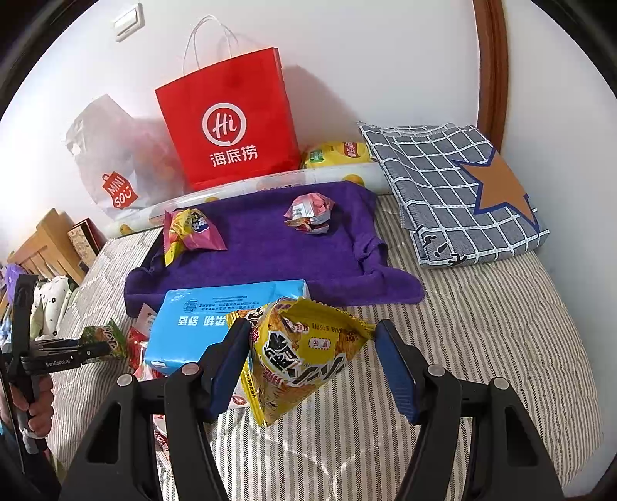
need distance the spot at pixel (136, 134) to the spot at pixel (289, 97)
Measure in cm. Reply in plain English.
About 32.8 centimeters, straight-line.
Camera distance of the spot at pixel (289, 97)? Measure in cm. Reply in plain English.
40.7 centimeters or so.
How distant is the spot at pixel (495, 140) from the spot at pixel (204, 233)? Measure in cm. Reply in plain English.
Best guess: 65.8 centimeters.
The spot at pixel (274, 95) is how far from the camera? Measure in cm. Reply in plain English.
Its depth is about 30.6 centimeters.
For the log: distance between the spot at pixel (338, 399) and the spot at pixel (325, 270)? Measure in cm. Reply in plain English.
Approximately 14.7 centimeters.
